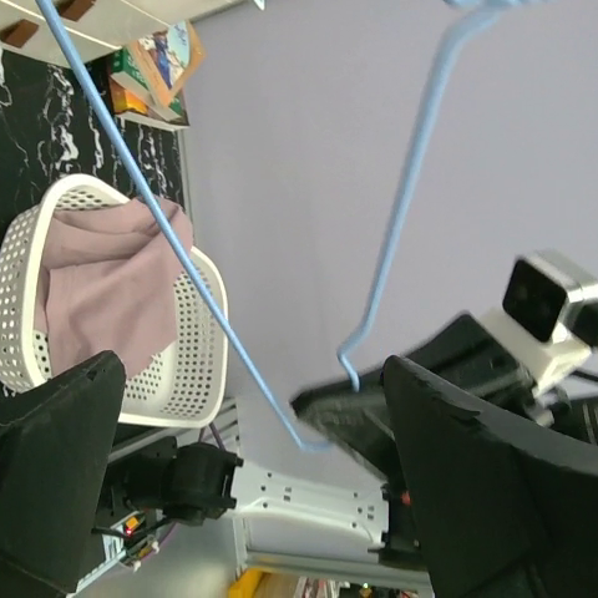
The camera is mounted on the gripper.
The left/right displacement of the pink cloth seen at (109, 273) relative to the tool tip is 165 millimetres left.
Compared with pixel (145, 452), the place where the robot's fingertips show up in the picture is higher.
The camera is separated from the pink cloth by 523 millimetres.
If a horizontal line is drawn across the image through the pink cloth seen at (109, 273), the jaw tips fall below it.
